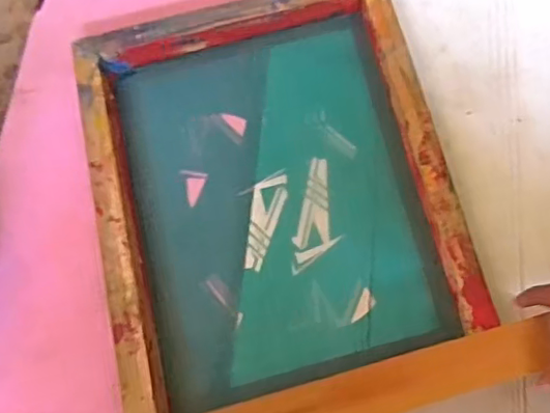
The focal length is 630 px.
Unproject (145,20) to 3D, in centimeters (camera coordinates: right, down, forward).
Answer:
(-14.6, -21.4, 75.5)

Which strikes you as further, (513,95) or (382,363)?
(513,95)

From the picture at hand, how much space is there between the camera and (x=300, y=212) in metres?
0.676

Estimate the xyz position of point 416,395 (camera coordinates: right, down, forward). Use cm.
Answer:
(13.6, 18.1, 59.4)

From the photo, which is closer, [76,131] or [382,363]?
[382,363]

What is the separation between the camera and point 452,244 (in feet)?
2.004

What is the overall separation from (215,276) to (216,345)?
0.224ft

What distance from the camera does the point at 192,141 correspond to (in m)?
0.710

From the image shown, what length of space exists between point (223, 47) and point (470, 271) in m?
0.372

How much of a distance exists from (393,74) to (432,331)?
0.906 ft

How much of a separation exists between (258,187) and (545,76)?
34.7 cm

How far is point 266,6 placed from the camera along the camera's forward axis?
71.3cm

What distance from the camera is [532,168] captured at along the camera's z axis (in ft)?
2.144

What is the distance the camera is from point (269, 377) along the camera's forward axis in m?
0.633

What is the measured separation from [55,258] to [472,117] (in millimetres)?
462

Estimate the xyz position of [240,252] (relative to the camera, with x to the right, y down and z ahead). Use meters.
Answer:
(-0.033, 0.048, 0.670)

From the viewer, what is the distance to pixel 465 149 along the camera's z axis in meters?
0.673

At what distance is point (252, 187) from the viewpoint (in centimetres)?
69.0

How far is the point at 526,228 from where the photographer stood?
0.634 metres

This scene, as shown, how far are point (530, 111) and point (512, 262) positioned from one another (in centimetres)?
17.4

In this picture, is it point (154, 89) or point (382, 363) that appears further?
point (154, 89)
